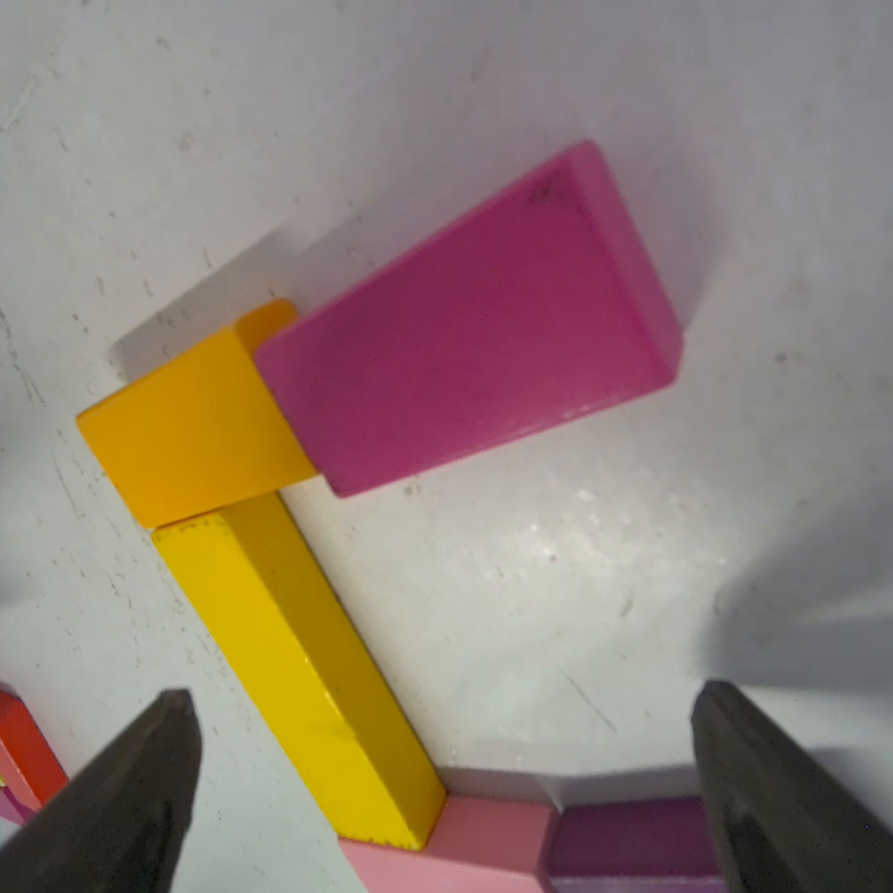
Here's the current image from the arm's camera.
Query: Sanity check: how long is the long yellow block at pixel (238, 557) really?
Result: around 8.9 cm
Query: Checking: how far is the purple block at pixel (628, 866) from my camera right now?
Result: around 11.4 cm
